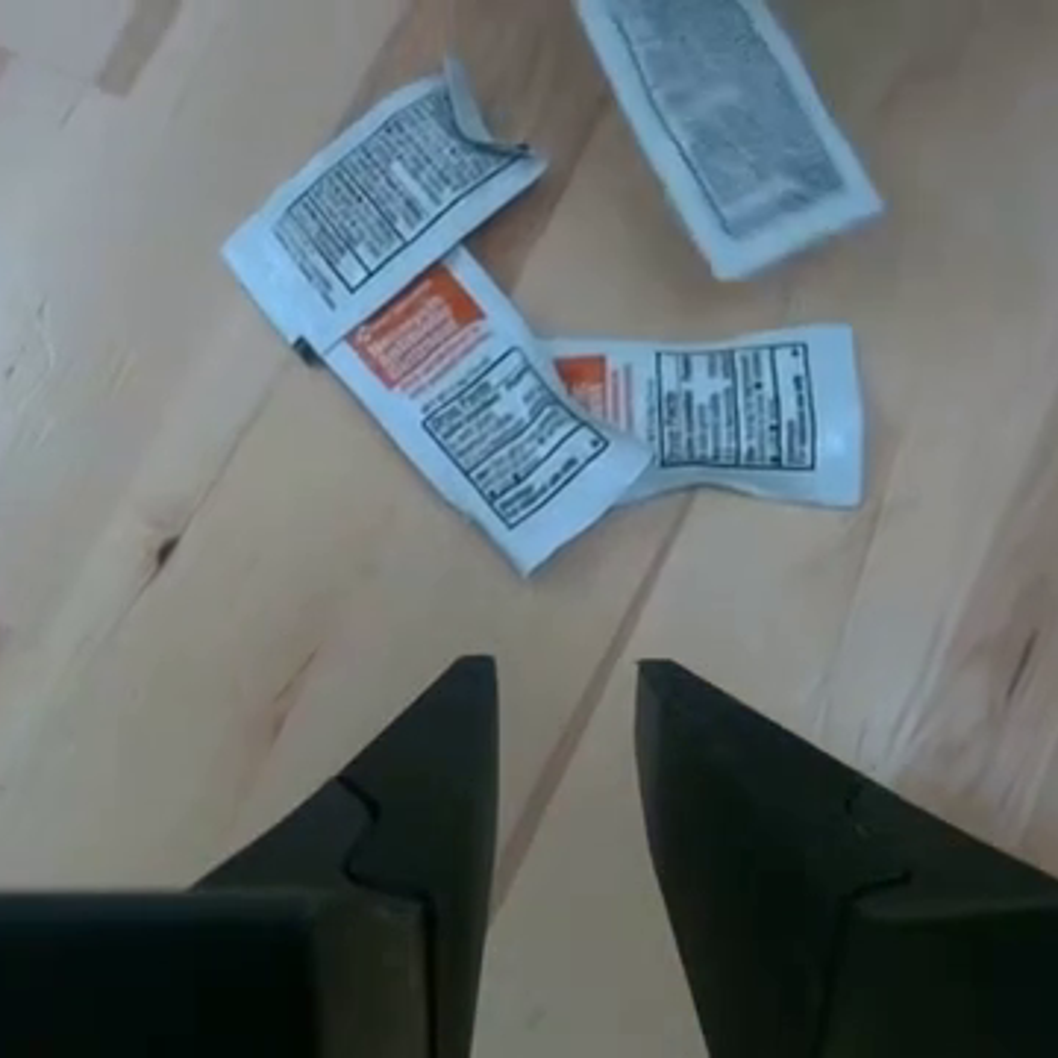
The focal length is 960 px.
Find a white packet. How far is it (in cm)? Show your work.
Location: (747, 148)
Edge pixels: (647, 153), (801, 65)
Size in pixels = sqrt((801 - 647)**2 + (153 - 65)**2) = 177 px
Physical size ~ 3.1 cm
Distance from the camera = focal length * physical size / size in pixels = 960 * 3.1 / 177 = 16.8 cm
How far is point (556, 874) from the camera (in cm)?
14.2
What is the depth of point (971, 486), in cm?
14.7
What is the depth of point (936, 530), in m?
0.146
